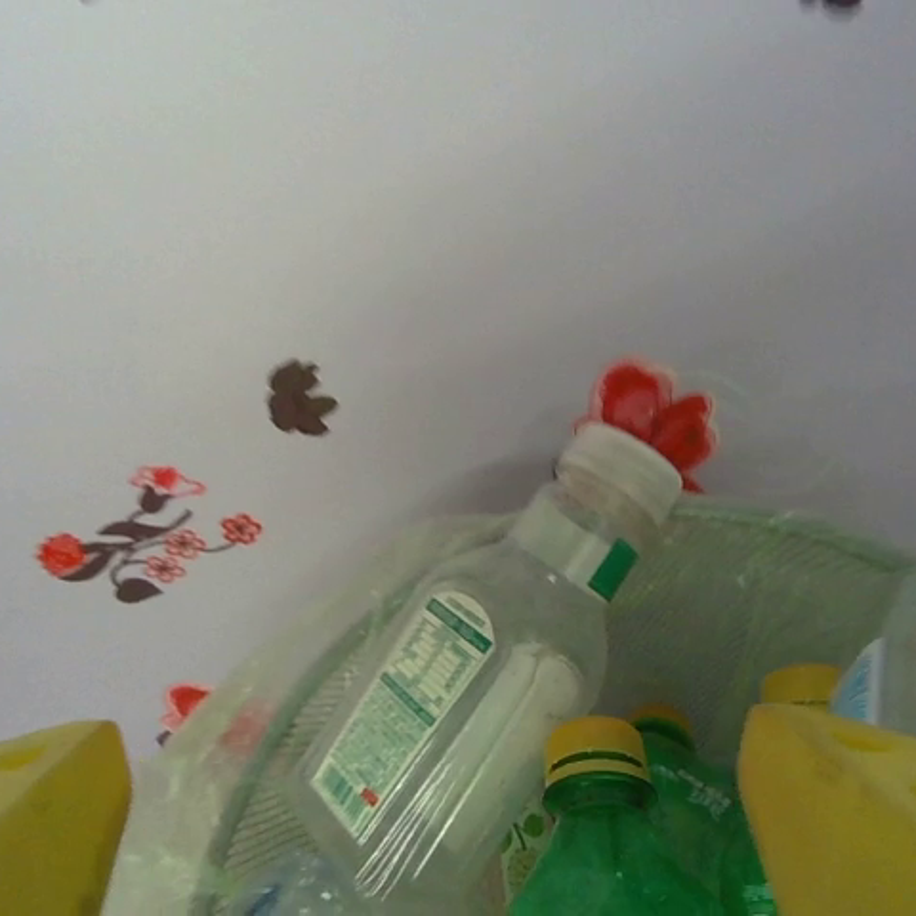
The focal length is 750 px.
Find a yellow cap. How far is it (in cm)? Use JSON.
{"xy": [594, 743], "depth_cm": 21.6}
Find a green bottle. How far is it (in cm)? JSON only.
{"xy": [607, 867], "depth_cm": 18.5}
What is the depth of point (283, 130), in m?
0.28
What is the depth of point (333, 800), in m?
0.23
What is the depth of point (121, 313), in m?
0.32
